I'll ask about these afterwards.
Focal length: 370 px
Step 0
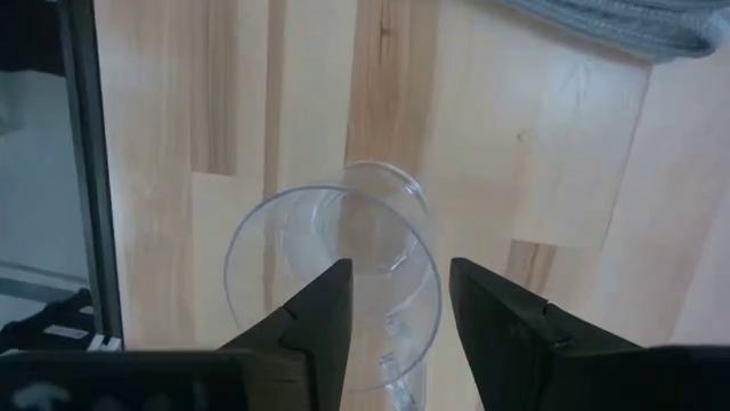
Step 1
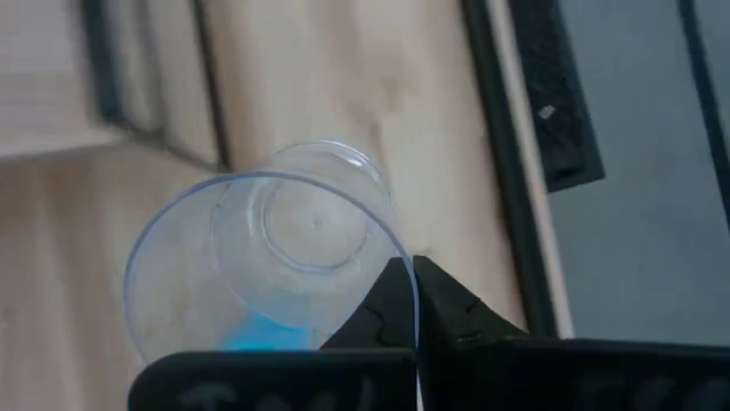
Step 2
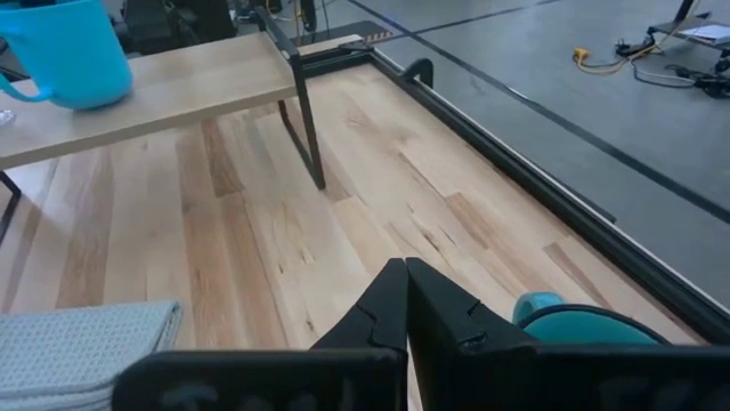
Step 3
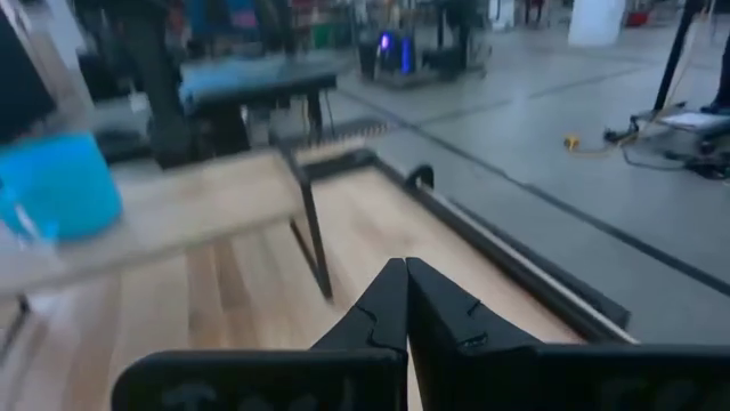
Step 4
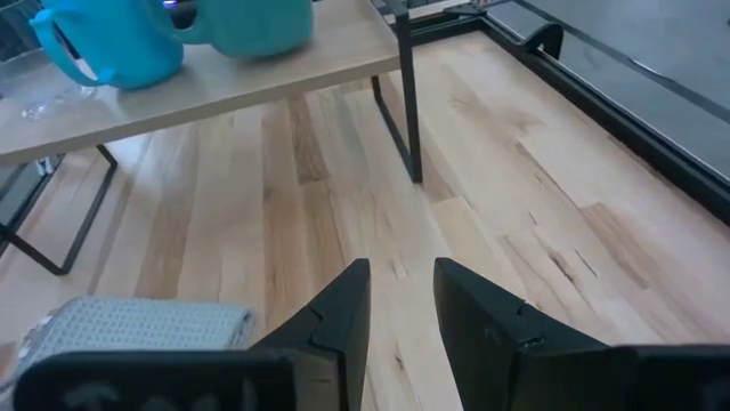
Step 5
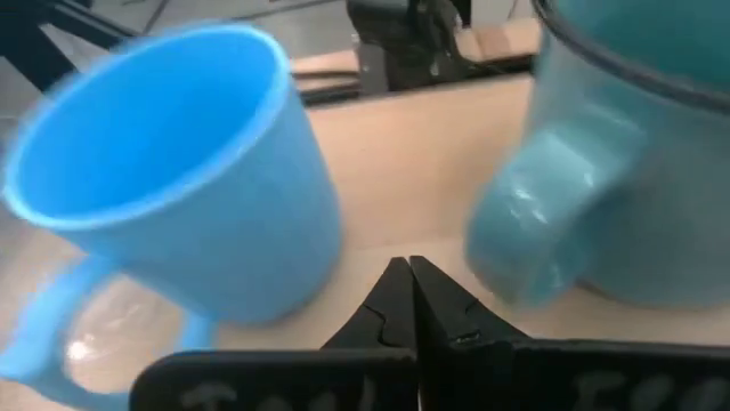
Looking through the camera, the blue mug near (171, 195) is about 8.5 cm away.
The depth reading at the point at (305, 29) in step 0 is 17.9 cm.
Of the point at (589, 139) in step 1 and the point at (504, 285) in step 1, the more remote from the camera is the point at (589, 139) in step 1.
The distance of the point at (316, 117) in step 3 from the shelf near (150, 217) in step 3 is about 121.0 cm.
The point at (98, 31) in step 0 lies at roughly 19.7 cm from the camera.
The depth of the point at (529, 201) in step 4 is 36.4 cm.
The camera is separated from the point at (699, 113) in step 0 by 16.0 cm.
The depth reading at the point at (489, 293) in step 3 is 46.9 cm.
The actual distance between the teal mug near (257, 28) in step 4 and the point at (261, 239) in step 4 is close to 20.1 cm.
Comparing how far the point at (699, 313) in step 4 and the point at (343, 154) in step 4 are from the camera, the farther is the point at (343, 154) in step 4.
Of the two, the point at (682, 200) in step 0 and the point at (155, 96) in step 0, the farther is the point at (155, 96) in step 0.
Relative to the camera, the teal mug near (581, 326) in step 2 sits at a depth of 23.4 cm.
